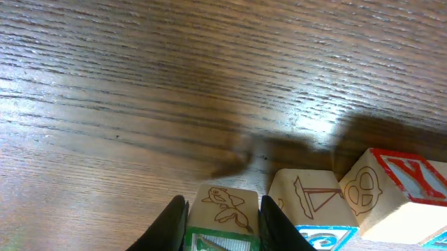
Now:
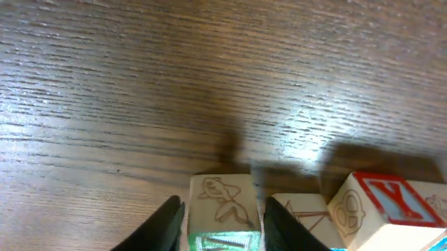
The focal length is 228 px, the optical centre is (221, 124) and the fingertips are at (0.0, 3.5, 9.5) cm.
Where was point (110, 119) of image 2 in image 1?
[107, 76]
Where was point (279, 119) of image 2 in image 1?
[295, 83]
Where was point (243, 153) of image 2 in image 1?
[253, 121]
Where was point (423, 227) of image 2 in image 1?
[444, 207]
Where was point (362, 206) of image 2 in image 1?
[378, 183]
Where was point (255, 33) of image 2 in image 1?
out of view
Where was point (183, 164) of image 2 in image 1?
[187, 132]
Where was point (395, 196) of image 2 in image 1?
[415, 174]
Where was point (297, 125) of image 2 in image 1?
[316, 91]
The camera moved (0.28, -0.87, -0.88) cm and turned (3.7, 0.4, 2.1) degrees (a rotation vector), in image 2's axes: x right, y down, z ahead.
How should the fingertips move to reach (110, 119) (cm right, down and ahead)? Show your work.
Match in image 1: (107, 76)
Lens distortion: small
With the camera's turn undone = (107, 76) rotated by (-3.7, -0.4, -2.1) degrees = (105, 95)
Parallax in y = 95 - 119 = -24 px
Pixels from centre = 95 - 124 = -29 px
Depth = (focal length * move down - pixels from centre * move ahead) / parallax = (228 * (-0.87) - (-29) * (-0.88)) / (-24) = (-198.36 - 25.52) / (-24) = -223.88 / (-24) = 9.3 cm
Right of the camera = (x - centre x) * depth / focal length = (110 - 221) * 9.3 / 228 = -4.5 cm
Down from the camera = (y - centre y) * depth / focal length = (119 - 124) * 9.3 / 228 = -0.2 cm
From the fingertips = (right, down, depth) - fingertips = (-4.5, -0.2, 9.3) - (0.0, 3.5, 9.5) = (-4.5, -3.7, -0.2) cm
If I closed now, would that point be between the fingertips? no
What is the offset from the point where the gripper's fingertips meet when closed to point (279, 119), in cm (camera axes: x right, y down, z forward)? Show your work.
Match in image 1: (295, 83)
Lens distortion: small
With the camera's turn undone = (295, 83) rotated by (-3.7, -0.4, -2.1) degrees = (291, 96)
Parallax in y = 96 - 119 = -23 px
Pixels from centre = 96 - 124 = -28 px
Depth = (focal length * move down - pixels from centre * move ahead) / parallax = (228 * (-0.87) - (-28) * (-0.88)) / (-23) = (-198.36 - 24.64) / (-23) = -223 / (-23) = 9.7 cm
Right of the camera = (x - centre x) * depth / focal length = (279 - 221) * 9.7 / 228 = 2.5 cm
Down from the camera = (y - centre y) * depth / focal length = (119 - 124) * 9.7 / 228 = -0.2 cm
From the fingertips = (right, down, depth) - fingertips = (2.5, -0.2, 9.7) - (0.0, 3.5, 9.5) = (2.5, -3.7, 0.2) cm
If I closed now, would that point be between the fingertips? no
